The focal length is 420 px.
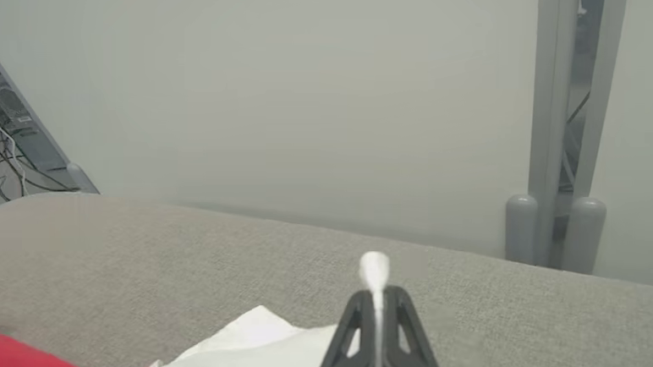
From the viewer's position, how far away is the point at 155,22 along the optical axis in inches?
25.47

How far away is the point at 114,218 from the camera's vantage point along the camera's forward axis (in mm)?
457

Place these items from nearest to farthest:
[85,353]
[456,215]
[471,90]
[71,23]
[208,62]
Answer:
1. [85,353]
2. [471,90]
3. [456,215]
4. [208,62]
5. [71,23]

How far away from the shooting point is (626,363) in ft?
0.59

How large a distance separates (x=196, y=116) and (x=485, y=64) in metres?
0.46

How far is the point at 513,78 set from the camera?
439mm

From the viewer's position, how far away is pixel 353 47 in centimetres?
51.3

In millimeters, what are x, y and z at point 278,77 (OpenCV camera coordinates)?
(-61, -135, 591)

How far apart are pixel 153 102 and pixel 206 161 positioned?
0.393 feet

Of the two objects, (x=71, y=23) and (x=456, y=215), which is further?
(x=71, y=23)

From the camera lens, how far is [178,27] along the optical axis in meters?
0.63

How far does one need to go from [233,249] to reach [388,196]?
306 millimetres

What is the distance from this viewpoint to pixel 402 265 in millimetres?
285

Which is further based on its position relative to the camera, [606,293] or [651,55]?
[651,55]

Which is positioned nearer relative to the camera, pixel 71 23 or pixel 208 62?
pixel 208 62

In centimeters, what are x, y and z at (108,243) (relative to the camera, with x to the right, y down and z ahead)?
(-20.3, 5.7, 40.7)

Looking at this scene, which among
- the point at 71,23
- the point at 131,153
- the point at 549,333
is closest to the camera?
the point at 549,333

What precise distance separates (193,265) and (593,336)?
287mm

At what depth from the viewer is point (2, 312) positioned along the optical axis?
0.34 metres

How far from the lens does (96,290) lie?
337 mm

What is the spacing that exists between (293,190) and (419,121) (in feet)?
0.85

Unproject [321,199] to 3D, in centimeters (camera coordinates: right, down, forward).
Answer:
(-0.8, 2.6, 67.6)

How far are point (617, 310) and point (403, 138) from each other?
1.178 ft
